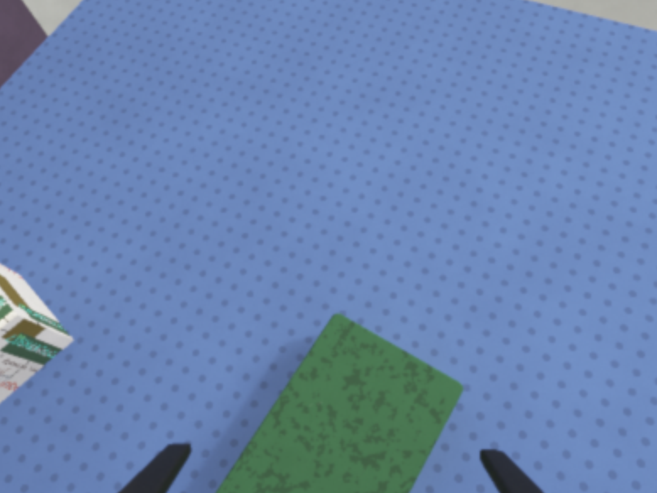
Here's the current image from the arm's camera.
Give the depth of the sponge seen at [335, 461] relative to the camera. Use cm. 15.8
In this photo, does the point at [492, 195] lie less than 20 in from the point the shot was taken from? Yes
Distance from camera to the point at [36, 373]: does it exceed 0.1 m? Yes
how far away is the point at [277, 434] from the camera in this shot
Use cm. 16.4
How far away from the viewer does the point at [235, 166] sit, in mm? 263
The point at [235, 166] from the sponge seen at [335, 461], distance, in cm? 17.8
